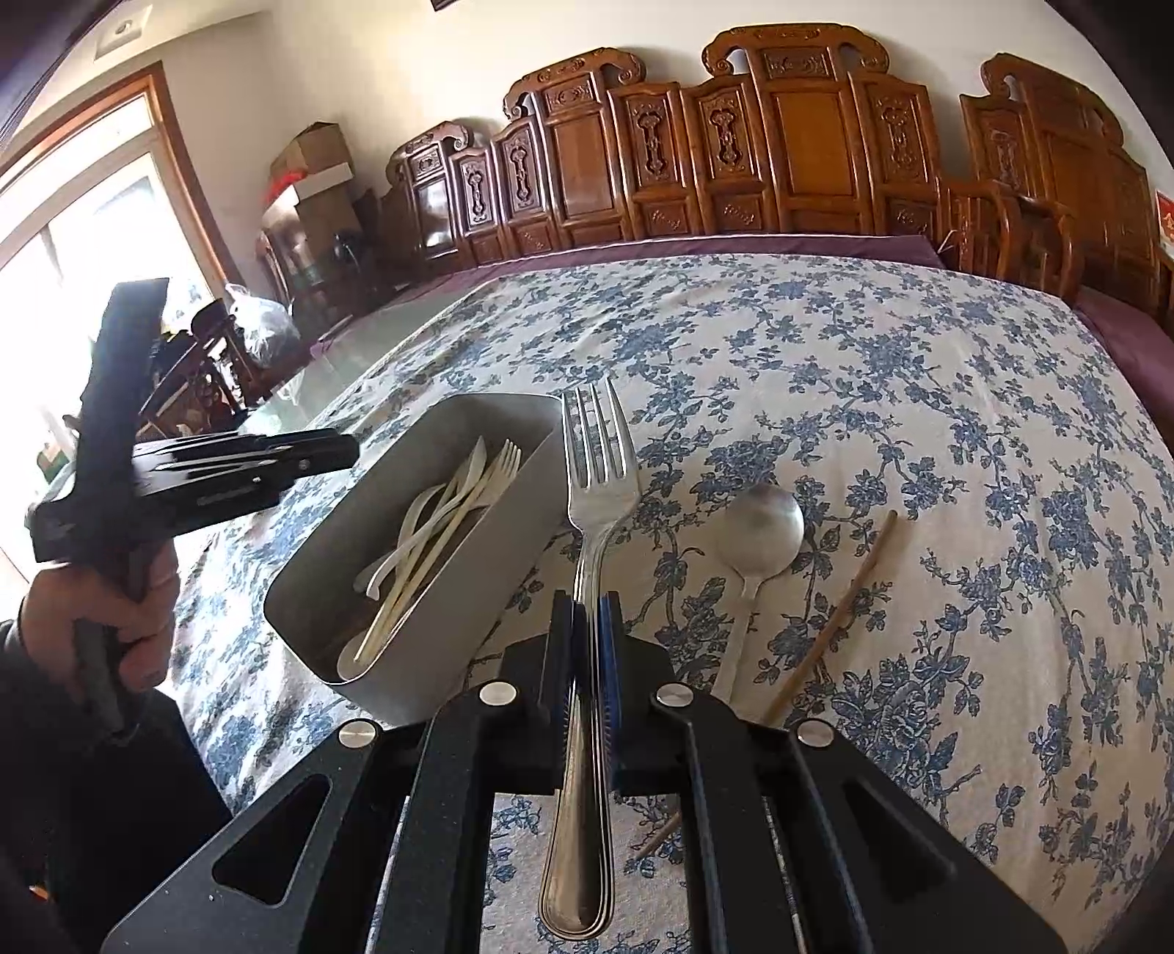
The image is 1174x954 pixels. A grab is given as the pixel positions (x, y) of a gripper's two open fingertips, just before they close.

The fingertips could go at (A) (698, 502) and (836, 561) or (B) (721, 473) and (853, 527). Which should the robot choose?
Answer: A

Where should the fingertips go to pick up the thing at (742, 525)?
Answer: [[702, 530], [822, 533]]

